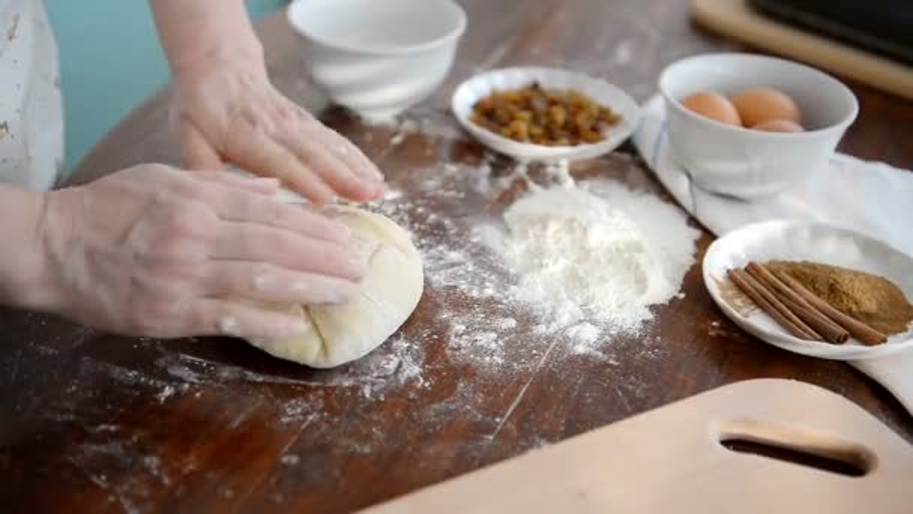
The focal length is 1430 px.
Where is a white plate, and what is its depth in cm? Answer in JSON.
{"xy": [548, 81], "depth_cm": 126.1}
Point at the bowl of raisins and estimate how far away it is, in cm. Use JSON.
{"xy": [545, 113], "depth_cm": 119.8}
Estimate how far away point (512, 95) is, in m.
1.22
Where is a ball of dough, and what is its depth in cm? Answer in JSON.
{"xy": [368, 301], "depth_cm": 95.6}
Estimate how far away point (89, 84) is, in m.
1.58
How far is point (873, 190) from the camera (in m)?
1.15
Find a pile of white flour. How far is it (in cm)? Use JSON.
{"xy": [593, 256], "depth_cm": 105.5}
